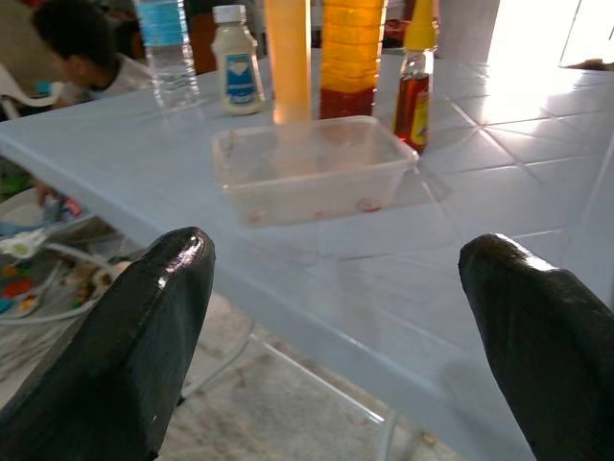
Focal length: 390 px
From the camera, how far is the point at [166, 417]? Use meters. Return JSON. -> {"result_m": 0.072}
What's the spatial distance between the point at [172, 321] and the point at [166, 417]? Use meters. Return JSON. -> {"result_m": 0.018}
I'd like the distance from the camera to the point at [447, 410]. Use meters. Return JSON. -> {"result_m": 0.203}
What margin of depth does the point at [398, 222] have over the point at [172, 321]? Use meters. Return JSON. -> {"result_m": 0.260}
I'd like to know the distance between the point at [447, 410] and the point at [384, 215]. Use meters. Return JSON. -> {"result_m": 0.174}
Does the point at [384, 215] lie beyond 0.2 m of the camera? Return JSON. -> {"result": true}
